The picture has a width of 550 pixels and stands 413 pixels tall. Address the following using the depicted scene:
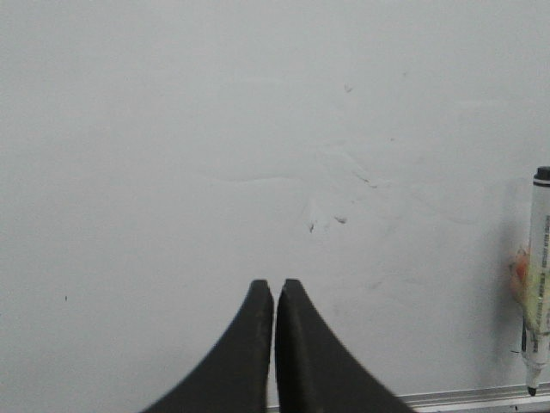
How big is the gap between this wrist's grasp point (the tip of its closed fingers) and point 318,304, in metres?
0.153

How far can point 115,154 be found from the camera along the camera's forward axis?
0.797ft

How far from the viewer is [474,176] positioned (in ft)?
0.815

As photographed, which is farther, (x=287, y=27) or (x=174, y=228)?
(x=174, y=228)

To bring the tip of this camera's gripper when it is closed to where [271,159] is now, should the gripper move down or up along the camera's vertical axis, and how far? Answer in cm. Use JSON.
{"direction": "up", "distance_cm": 5.0}

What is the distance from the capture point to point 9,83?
234 millimetres

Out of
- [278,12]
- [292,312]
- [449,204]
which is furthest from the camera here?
[449,204]

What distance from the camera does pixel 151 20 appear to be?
0.230 metres

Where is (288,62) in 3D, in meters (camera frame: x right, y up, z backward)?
(0.007, 0.070, -0.235)

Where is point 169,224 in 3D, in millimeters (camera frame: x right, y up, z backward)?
(-63, -21, -252)

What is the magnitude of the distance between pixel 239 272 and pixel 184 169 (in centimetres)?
7.0

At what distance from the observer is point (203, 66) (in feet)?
0.770

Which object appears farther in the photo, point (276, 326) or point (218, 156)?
point (218, 156)

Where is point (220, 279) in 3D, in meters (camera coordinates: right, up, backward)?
(-0.034, -0.055, -0.258)

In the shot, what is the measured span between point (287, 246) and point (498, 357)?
155mm

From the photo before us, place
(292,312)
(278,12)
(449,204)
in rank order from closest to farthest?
1. (292,312)
2. (278,12)
3. (449,204)

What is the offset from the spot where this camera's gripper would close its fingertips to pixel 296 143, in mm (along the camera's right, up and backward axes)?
(12, 60, -127)

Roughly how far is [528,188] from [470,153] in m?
0.042

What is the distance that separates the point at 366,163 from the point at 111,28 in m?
0.159

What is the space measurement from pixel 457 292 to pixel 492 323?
3.2cm

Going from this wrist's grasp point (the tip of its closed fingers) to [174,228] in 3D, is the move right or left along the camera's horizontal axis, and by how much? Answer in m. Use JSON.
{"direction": "left", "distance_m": 0.060}

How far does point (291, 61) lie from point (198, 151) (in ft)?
0.240

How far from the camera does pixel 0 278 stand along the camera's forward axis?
255 mm

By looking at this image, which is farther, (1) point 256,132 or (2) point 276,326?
(1) point 256,132

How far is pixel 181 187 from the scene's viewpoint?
0.812ft

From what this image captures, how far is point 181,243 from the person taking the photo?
254mm

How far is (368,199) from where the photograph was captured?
250 mm
